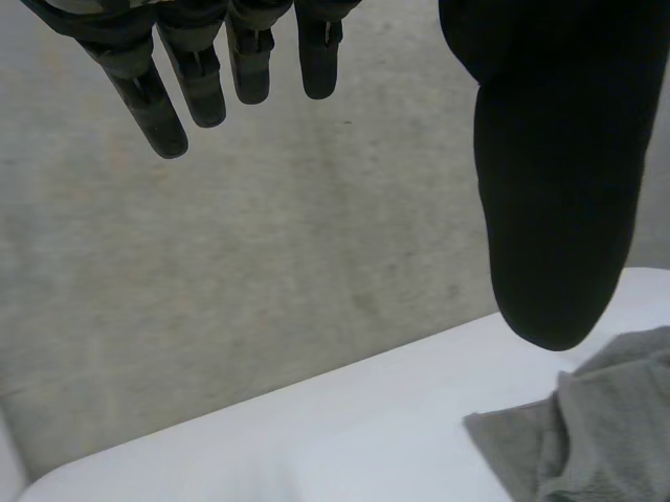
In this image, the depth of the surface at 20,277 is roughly 61.0 cm.
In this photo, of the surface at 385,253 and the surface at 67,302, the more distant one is the surface at 385,253.
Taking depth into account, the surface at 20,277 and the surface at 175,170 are 27.8 cm apart.
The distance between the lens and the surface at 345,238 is 73.9 cm.
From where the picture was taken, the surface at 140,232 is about 64.7 cm away.
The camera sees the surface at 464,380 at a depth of 62.2 cm.
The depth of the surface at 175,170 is 65.2 cm.
